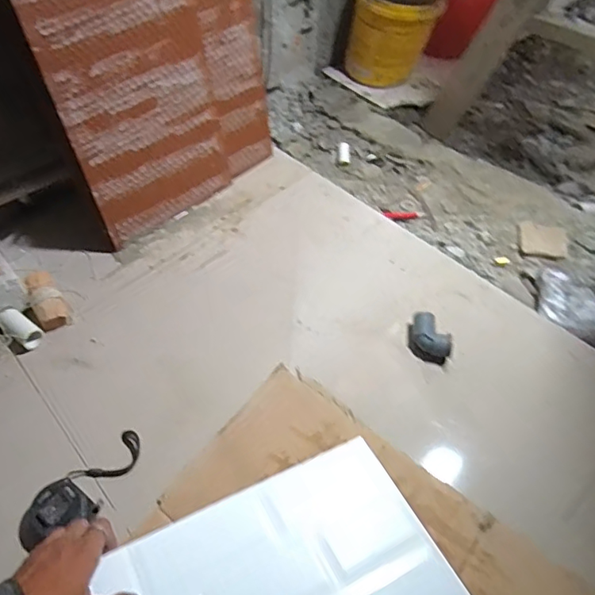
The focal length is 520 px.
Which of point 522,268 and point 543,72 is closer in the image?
point 522,268

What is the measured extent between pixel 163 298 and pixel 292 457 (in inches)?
12.47

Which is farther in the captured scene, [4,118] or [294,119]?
[294,119]

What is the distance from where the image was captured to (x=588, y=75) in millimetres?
1358

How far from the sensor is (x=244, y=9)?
817mm

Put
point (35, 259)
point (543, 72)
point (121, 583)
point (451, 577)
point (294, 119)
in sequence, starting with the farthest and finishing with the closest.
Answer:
point (543, 72)
point (294, 119)
point (35, 259)
point (451, 577)
point (121, 583)

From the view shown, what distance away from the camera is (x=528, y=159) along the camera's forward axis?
1.17 metres

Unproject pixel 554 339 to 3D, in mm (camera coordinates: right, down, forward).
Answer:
(333, 53, 748)

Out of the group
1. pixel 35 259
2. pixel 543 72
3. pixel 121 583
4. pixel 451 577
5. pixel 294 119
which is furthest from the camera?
pixel 543 72

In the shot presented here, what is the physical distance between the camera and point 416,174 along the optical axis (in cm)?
105.2

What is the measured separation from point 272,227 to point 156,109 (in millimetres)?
269

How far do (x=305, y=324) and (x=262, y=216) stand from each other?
0.784 feet

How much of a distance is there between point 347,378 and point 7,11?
67.9 centimetres

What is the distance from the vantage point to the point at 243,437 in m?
0.64

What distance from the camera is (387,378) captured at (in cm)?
70.9

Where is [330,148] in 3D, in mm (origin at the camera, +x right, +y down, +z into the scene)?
(65, -316, 1109)

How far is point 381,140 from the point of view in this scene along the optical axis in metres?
1.10

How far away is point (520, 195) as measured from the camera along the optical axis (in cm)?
99.7

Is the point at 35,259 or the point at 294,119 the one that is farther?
the point at 294,119

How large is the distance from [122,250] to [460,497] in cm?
60.4

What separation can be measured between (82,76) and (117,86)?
0.172ft

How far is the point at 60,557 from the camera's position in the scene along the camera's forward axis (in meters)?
0.45

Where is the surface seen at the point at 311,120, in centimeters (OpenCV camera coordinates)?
(2.7, -39.8, 117.0)
